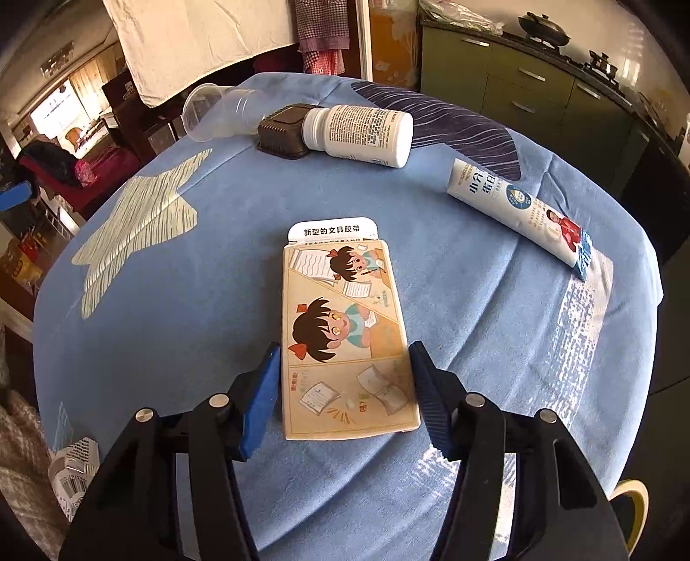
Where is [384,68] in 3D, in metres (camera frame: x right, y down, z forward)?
(0.205, -1.039, 0.948)

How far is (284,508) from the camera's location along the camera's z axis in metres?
0.091

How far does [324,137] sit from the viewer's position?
18.4 centimetres

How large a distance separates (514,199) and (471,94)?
1.538 m

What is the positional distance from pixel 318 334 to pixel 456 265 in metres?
0.090

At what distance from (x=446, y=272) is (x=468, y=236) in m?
0.034

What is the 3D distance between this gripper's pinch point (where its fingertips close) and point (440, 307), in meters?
0.057

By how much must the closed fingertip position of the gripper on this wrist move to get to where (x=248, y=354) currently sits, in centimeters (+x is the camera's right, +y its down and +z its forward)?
(-5.1, 0.0, 0.3)

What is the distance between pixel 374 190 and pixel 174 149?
300 millimetres

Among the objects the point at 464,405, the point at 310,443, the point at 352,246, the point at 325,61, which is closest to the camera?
the point at 464,405

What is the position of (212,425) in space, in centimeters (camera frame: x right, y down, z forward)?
(-3.8, 4.1, 6.3)

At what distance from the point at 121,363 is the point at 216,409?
134mm

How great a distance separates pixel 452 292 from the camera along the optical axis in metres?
0.139

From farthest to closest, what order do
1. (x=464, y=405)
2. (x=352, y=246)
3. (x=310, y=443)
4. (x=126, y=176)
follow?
(x=126, y=176) > (x=352, y=246) > (x=310, y=443) > (x=464, y=405)

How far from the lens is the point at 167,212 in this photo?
0.205m

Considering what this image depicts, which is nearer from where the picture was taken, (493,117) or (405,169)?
(405,169)

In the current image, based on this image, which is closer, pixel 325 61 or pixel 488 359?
pixel 488 359

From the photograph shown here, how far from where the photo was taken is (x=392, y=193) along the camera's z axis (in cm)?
18.1

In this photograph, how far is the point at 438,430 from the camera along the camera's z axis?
0.073m

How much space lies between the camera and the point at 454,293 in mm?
138

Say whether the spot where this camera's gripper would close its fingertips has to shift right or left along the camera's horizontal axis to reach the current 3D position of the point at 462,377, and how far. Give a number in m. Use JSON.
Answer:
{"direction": "right", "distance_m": 0.058}

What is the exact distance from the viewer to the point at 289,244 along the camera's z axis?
150mm

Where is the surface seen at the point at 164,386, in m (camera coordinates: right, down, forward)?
(-0.106, 0.060, 0.125)

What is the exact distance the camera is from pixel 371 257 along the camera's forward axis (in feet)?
0.449

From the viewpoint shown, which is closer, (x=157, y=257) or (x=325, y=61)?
(x=157, y=257)

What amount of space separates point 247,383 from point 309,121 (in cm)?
19.4

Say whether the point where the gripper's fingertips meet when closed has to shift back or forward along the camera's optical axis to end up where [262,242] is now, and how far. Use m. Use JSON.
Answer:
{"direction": "forward", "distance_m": 0.040}
